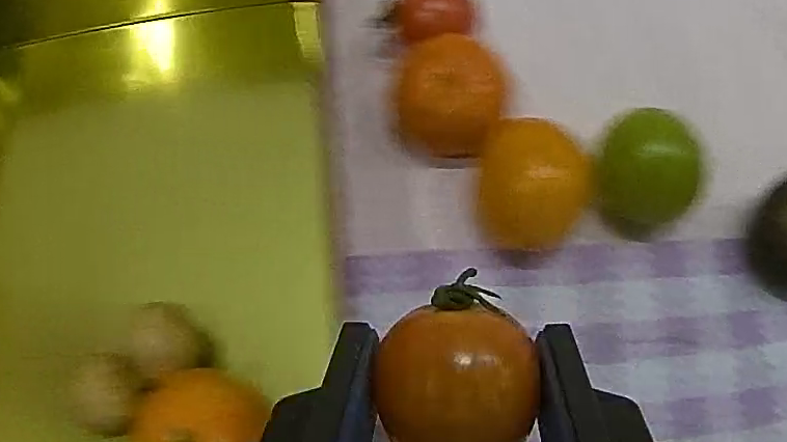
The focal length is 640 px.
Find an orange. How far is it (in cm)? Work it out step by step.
Position in the image: (534, 169)
Edge pixels: (534, 118), (534, 250)
Size in pixels = 250 − 118 = 132 px
True size ≈ 3.8 cm
Distance from the camera = focal length × true size / size in pixels = 640 × 3.8 / 132 = 18.4 cm
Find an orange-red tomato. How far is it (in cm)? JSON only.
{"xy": [453, 384], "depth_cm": 9.9}
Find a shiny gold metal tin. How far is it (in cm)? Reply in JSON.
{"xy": [89, 132], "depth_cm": 20.5}
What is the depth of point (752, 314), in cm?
19.2
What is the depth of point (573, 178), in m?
0.181
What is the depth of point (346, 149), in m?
0.211
